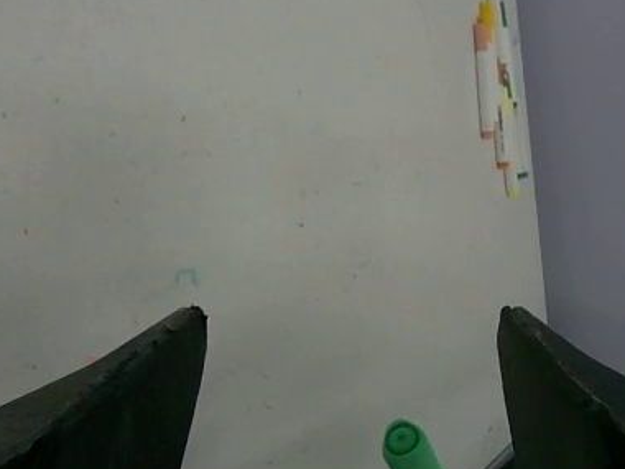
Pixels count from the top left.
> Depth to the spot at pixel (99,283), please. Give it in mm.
About 299 mm from the camera.
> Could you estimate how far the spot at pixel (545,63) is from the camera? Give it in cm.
Close to 79.5 cm.
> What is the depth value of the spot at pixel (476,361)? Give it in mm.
The camera is 606 mm from the spot at pixel (476,361).
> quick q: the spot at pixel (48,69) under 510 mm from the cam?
Yes
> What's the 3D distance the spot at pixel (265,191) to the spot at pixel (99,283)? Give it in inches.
Approximately 4.8 in.
